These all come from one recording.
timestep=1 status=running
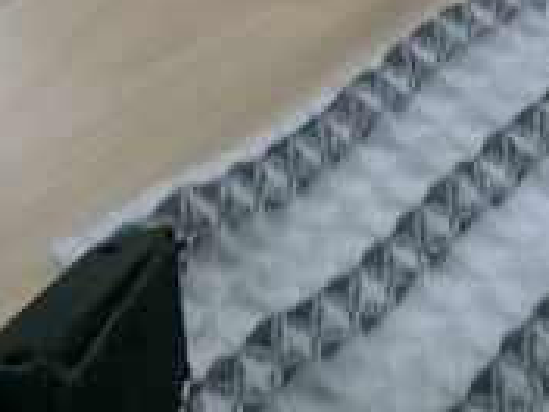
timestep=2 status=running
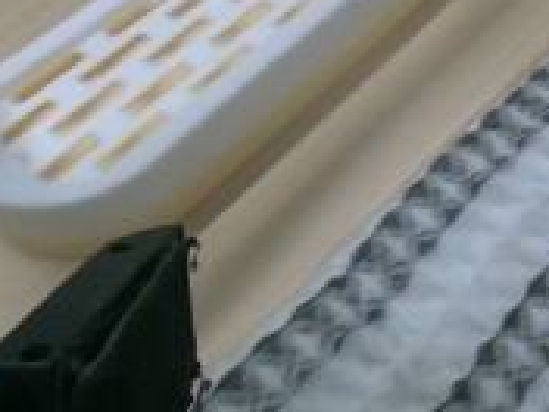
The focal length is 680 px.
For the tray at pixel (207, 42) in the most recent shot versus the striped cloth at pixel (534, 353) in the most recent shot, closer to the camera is the striped cloth.
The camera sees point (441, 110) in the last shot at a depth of 18.5 centimetres.
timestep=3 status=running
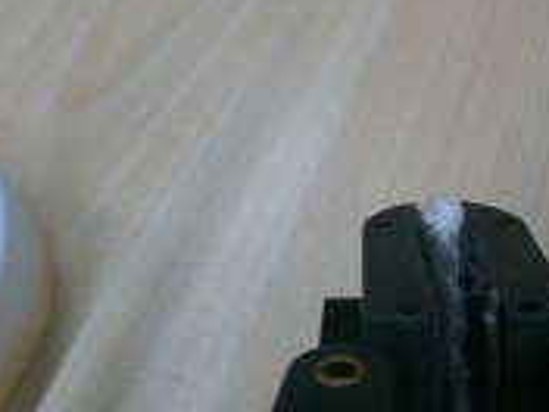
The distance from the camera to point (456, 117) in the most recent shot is 16.5 centimetres.
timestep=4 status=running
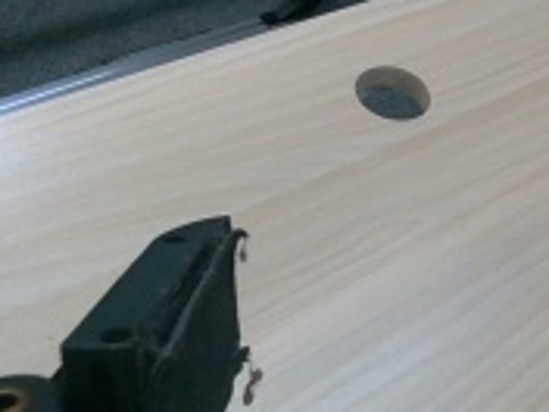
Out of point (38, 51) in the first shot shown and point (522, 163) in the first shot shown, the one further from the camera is point (38, 51) in the first shot shown.
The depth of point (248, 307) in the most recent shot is 33.0 centimetres.
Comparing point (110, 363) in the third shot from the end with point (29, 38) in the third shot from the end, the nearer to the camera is point (110, 363) in the third shot from the end.
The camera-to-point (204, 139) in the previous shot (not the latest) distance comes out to 16.8 centimetres.
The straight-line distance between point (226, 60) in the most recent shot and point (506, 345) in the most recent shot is 24.2 centimetres.
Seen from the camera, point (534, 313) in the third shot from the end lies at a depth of 14.5 centimetres.
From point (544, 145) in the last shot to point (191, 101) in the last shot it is 21.9 centimetres.
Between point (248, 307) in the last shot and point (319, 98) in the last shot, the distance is 15.2 centimetres.
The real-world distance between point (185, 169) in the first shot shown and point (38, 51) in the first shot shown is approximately 6.5 centimetres.
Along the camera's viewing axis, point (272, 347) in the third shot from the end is 15.2 centimetres out.
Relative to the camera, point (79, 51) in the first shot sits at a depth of 20.2 centimetres.
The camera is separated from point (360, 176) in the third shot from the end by 17.7 centimetres.
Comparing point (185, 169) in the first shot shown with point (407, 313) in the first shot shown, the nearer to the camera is point (407, 313) in the first shot shown.
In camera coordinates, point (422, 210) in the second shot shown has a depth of 16.2 centimetres.
